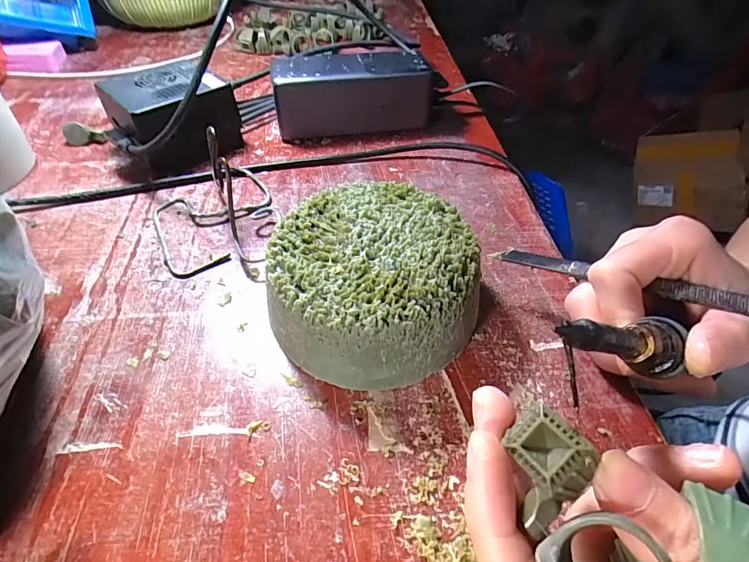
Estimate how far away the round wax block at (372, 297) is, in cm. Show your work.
Edge pixels: (266, 285), (480, 285)
Actual size ≈ 10.8 cm
Size in the image = 480 - 266 = 214 px
Focal length ≈ 400 px
Depth = focal length × actual size / size in the image = 400 × 10.8 / 214 = 20.2 cm
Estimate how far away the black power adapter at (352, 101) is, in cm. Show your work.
Edge pixels: (273, 97), (433, 86)
Actual size ≈ 13.6 cm
Size in the image = √((433 - 273)² + (97 - 86)²) = 160 px
Depth = focal length × actual size / size in the image = 400 × 13.6 / 160 = 34.0 cm
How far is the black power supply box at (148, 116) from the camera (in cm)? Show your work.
Edge pixels: (110, 121), (232, 89)
Actual size ≈ 9.9 cm
Size in the image = √((232 - 110)² + (121 - 89)²) = 126 px
Depth = focal length × actual size / size in the image = 400 × 9.9 / 126 = 31.4 cm
